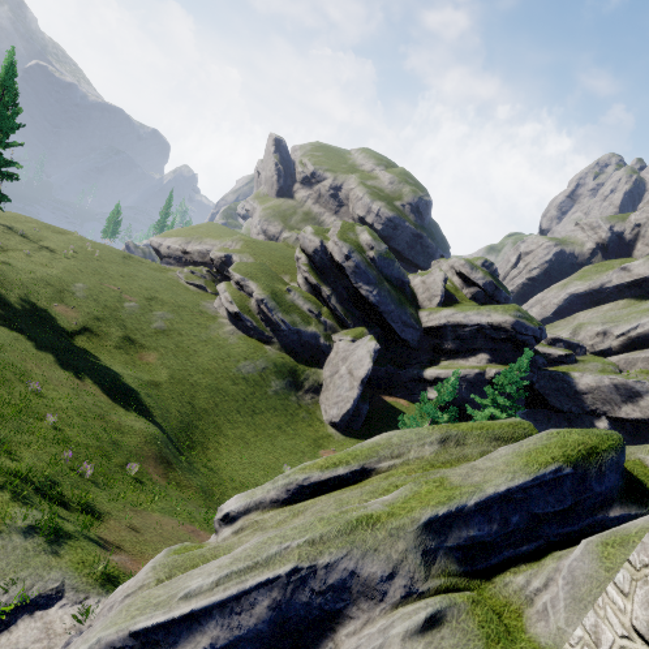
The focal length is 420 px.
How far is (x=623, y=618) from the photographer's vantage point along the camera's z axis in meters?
4.42

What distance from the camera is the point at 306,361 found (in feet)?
148

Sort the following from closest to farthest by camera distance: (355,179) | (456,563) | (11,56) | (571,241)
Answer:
(456,563)
(11,56)
(355,179)
(571,241)

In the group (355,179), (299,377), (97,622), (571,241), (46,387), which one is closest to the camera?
(97,622)

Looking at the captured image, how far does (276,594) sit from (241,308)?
129 ft

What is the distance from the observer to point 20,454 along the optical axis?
15.4m

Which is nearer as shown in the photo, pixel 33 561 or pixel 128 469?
pixel 33 561

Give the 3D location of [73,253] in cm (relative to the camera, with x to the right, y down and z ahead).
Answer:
(-2746, -783, 4423)

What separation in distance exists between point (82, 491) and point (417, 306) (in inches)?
1574

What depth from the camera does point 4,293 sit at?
29.5m

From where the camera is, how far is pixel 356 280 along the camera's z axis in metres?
45.4

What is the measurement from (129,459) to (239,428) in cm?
1258

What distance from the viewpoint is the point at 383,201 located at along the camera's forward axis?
227 feet

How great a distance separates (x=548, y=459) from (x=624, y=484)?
5.55 ft

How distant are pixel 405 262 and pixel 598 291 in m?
31.0

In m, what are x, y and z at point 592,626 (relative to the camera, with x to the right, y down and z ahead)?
(2.84, 3.20, 4.70)

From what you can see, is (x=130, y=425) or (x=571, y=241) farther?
(x=571, y=241)

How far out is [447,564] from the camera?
6567mm

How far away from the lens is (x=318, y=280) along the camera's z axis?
48.9 m

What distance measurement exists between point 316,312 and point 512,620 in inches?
1628

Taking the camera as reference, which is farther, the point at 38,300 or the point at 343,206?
the point at 343,206

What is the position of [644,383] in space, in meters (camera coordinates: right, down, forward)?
(30.09, 5.48, 40.82)

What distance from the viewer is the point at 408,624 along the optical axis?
5924 millimetres
